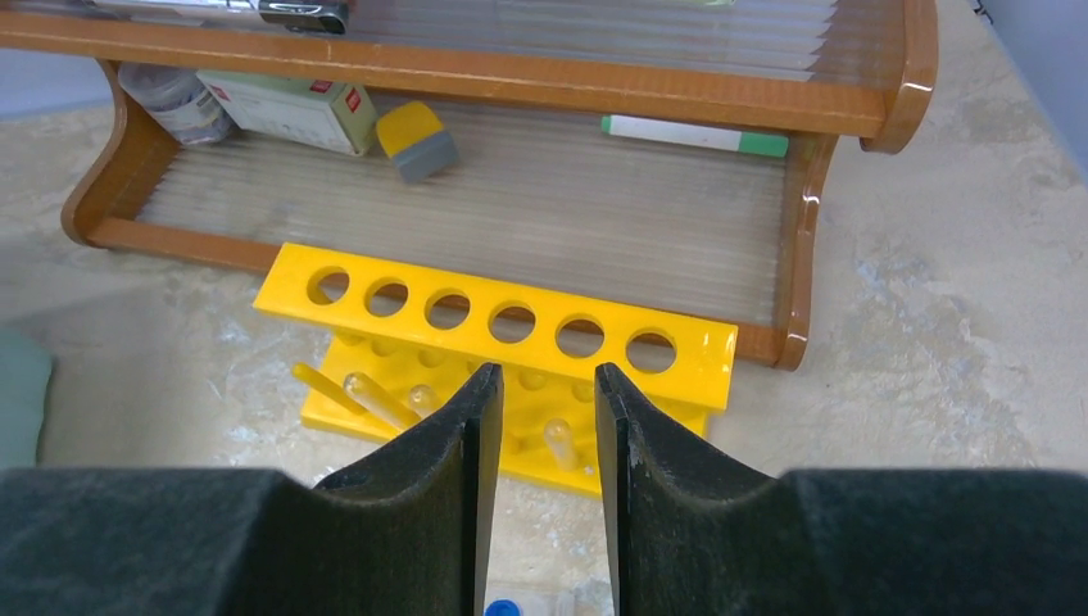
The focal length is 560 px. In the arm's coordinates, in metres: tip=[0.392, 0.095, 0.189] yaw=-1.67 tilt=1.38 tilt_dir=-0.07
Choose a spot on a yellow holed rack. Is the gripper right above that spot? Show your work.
Yellow holed rack: at (549, 442)
Going straight down, the gripper lands at: (590, 491)
Error right in the image ≈ -0.013 m
Error up in the image ≈ 0.006 m
Image right, in the arm's axes = (cos(yaw), sin(yaw)) = (cos(-1.67), sin(-1.67)) = (-0.099, -0.995)
Image up, in the arm's axes = (-sin(yaw), cos(yaw)) = (0.995, -0.099)
Move = error right × image right + error up × image up = -0.013 × (-0.099, -0.995) + 0.006 × (0.995, -0.099) = (0.007, 0.012) m
Target = tip + move = (0.392, 0.095) + (0.007, 0.012) = (0.399, 0.107) m
Length of the move = √(0.007² + 0.012²) = 0.014 m
Lined up (within 0.02 m)? 0.014 < 0.02, so yes
